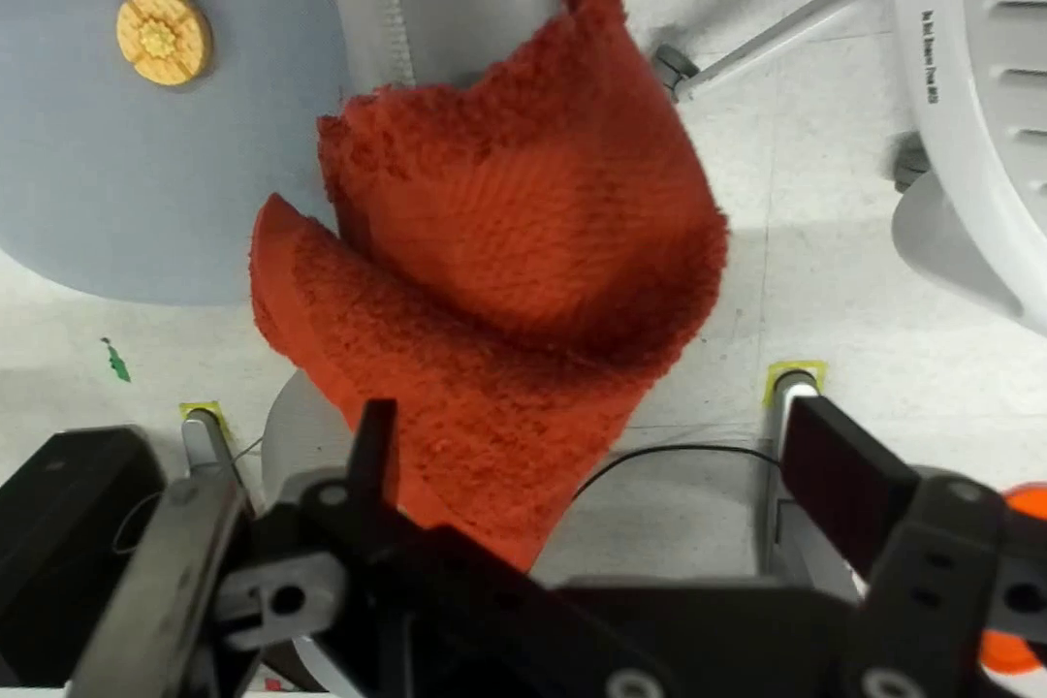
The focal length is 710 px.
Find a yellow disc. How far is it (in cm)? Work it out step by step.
Location: (147, 27)
Opposite edges: (118, 42), (209, 42)
Size in pixels = 209 - 118 = 91 px
True size: about 7.6 cm
Distance from the camera = focal length * true size / size in pixels = 710 * 7.6 / 91 = 59.3 cm
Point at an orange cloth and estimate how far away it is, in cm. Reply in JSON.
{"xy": [501, 303], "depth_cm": 18.9}
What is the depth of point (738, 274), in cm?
111.1
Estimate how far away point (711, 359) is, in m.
1.189
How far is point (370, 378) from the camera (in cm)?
19.6
